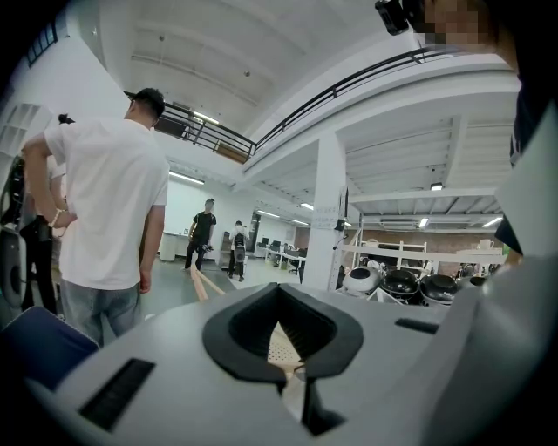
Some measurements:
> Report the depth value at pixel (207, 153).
268.5 cm.
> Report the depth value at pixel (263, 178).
285.2 cm.
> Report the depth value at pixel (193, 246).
265.0 cm.
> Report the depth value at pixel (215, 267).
367.4 cm.
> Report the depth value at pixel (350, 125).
112.9 cm.
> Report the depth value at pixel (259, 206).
556.3 cm.
